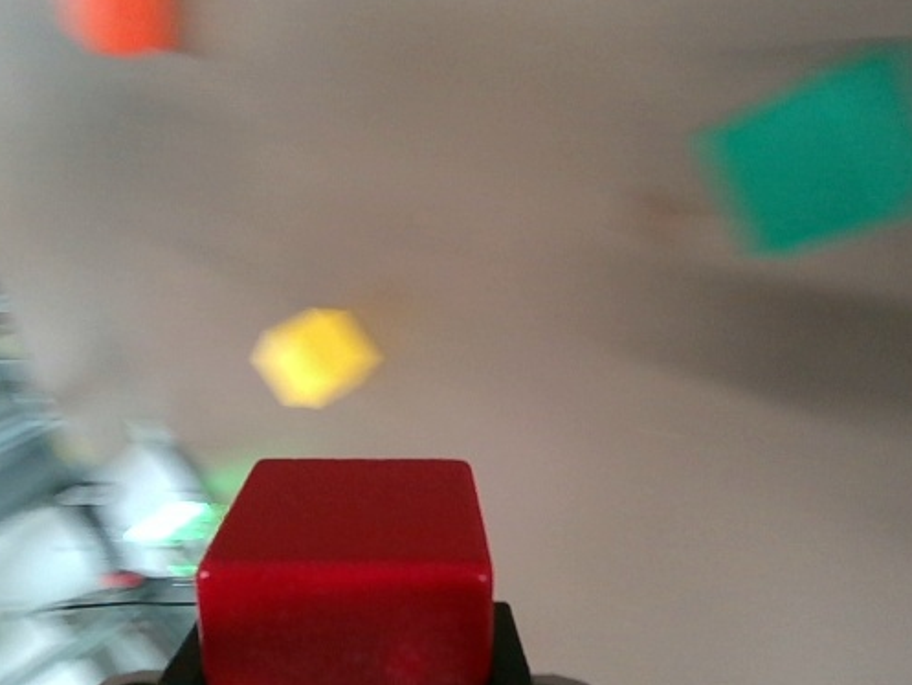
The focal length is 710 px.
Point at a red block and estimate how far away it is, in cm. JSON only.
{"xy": [345, 570], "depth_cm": 12.2}
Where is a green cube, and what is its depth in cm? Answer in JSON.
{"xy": [848, 155], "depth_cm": 21.3}
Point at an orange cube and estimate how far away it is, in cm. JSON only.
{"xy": [118, 4], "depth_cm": 50.7}
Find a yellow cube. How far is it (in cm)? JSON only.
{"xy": [314, 357], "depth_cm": 52.4}
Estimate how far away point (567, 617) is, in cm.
50.6
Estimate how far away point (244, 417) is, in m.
0.76
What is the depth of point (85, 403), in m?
1.24
